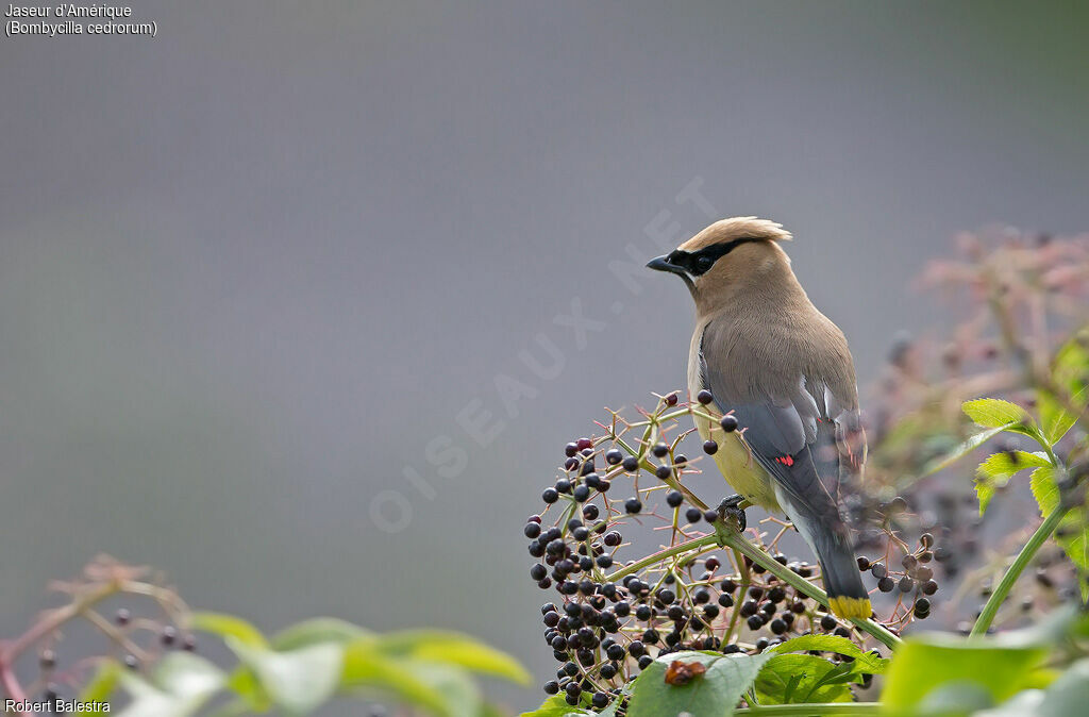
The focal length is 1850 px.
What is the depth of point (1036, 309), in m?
0.512
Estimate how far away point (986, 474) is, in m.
0.594
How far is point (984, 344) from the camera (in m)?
0.514
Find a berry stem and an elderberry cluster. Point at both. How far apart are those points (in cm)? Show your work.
Berry stem: pixel (798, 581), depth ≈ 59.7 cm
Elderberry cluster: pixel (664, 580), depth ≈ 64.8 cm
Offset across the image ≈ 4.0 cm
Depth offset = 64.8 - 59.7 = 5.1 cm
Distance = √(offset across the image² + depth offset²) = √(4.0² + 5.1²) = 6.5 cm
